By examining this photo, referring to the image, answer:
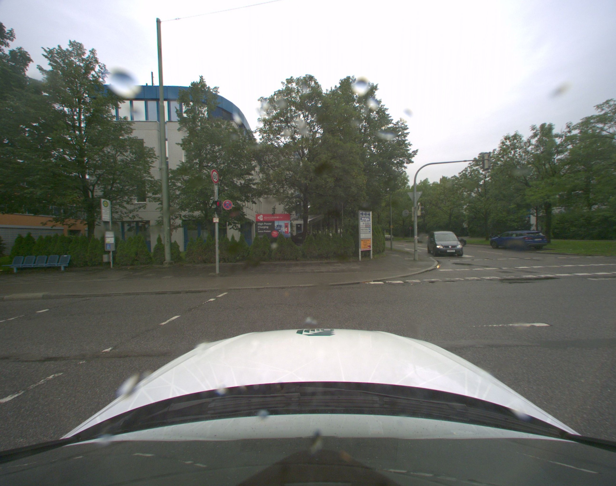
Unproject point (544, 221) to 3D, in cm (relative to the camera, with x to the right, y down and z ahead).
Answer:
(2224, -192, 2204)

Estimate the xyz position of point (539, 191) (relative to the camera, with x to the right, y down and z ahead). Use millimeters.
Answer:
(17466, -3820, 17728)

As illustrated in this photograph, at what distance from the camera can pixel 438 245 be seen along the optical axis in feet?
53.1

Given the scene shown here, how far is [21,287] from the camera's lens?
8.30m

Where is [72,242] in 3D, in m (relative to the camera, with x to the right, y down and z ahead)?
(-12.48, 0.06, 11.98)

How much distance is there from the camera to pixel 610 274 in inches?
317

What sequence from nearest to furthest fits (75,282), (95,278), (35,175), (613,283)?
(613,283), (75,282), (95,278), (35,175)

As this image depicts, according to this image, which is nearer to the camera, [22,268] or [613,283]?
[613,283]

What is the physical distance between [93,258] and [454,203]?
34949 mm

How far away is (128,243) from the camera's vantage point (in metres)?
12.3

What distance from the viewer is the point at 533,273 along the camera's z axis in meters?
8.64

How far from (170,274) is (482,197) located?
35.1 m

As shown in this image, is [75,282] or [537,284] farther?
[75,282]

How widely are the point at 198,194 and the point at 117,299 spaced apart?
22.6 feet

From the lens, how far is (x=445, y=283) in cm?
747

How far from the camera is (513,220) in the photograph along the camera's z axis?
36.4 m

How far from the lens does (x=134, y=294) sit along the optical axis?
732 centimetres

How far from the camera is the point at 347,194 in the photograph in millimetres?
12472

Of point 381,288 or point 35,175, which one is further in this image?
point 35,175

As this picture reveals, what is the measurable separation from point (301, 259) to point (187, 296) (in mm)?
6812

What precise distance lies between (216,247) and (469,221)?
4865 cm

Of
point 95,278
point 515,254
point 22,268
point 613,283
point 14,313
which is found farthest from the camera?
point 515,254

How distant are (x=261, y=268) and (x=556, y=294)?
1001 centimetres
